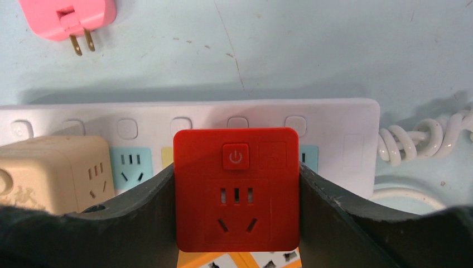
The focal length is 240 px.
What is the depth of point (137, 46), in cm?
19.8
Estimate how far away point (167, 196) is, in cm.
10.2
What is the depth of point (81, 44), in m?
0.200
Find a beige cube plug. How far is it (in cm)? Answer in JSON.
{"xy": [56, 180], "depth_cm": 13.1}
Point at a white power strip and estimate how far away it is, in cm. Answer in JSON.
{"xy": [336, 123], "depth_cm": 17.3}
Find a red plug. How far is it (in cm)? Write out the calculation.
Pixel: (237, 164)
Edges: (235, 129), (238, 251)
Size in pixels = √((238 - 235)² + (251 - 129)²) = 122 px
Physical size ≈ 5.7 cm
Depth = focal length · physical size / size in pixels = 240 · 5.7 / 122 = 11.2 cm
